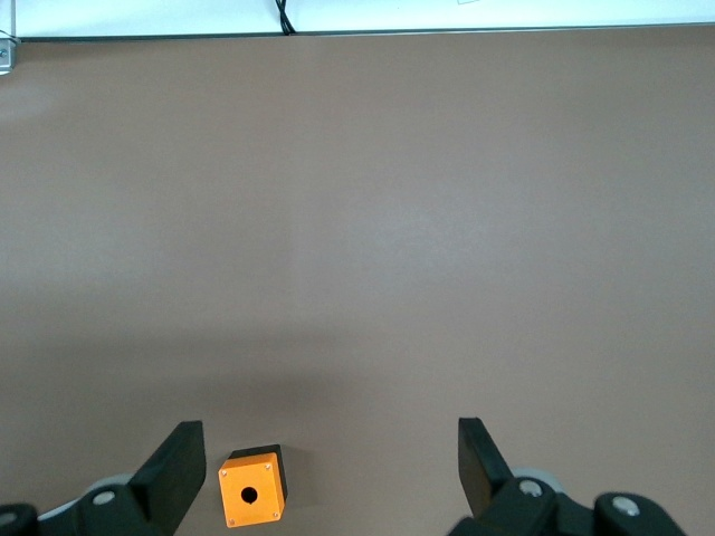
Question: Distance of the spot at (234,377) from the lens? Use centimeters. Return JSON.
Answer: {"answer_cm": 62.7}

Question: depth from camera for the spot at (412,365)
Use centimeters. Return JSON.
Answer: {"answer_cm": 62.6}

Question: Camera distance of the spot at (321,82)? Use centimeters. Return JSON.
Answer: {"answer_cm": 63.1}

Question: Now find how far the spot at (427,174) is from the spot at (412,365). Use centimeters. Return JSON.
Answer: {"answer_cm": 27.8}

